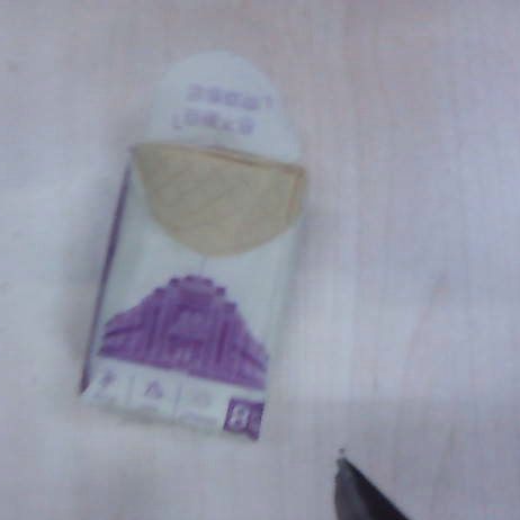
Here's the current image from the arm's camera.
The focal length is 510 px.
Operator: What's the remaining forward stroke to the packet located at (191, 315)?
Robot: 5.1 cm
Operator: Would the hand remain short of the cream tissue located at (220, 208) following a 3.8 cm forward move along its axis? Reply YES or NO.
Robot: YES
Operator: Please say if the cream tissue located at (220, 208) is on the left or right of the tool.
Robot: right
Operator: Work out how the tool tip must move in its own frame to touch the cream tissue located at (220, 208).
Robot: right: 1.7 cm, up: 2.7 cm, forward: 6.6 cm
